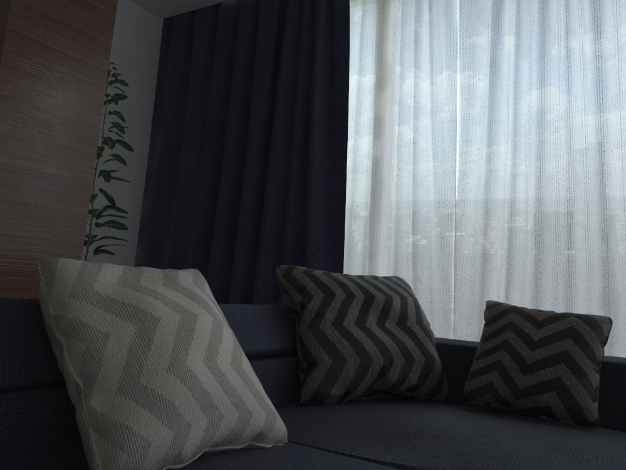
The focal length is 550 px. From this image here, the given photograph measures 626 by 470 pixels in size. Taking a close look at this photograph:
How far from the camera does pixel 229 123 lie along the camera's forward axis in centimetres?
348

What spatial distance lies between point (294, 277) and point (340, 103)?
4.92 feet

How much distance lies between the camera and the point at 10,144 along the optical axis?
6.64 feet

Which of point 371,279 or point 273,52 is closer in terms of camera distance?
point 371,279

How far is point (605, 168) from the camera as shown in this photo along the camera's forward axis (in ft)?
7.86

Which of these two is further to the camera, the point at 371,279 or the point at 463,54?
the point at 463,54

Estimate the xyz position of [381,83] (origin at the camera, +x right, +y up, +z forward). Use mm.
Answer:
(382, 846, 3033)

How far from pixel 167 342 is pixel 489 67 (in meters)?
2.33

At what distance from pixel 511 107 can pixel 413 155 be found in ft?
1.74

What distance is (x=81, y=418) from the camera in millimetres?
975

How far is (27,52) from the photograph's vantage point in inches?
81.2

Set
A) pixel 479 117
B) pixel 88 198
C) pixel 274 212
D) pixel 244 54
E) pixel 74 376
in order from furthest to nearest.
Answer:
pixel 244 54
pixel 274 212
pixel 479 117
pixel 88 198
pixel 74 376

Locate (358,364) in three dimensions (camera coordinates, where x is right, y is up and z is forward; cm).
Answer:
(14, -41, 178)

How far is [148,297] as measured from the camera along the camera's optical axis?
1.14 metres

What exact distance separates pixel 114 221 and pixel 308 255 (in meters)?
1.07

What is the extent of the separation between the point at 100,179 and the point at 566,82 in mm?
2794

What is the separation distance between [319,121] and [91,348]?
2.36 meters

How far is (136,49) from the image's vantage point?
12.4 feet

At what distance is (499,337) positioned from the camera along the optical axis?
188 cm

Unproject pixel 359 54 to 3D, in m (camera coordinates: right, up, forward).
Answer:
(0.27, 1.06, 3.17)

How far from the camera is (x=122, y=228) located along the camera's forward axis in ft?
9.95

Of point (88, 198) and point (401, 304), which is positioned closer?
point (401, 304)

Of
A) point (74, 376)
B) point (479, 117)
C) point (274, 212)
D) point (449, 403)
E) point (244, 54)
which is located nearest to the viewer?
point (74, 376)
